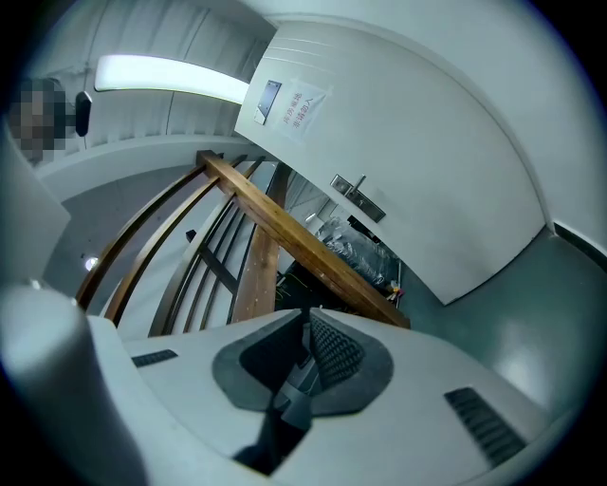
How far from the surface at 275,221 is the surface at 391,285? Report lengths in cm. ~133.5 centimetres
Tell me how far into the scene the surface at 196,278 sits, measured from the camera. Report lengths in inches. ~67.4 inches
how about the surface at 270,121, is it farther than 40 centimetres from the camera yes
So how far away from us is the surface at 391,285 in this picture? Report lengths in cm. ~135.8 centimetres
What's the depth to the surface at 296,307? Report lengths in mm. ~1247 millimetres
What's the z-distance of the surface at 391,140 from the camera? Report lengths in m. ~0.533 metres
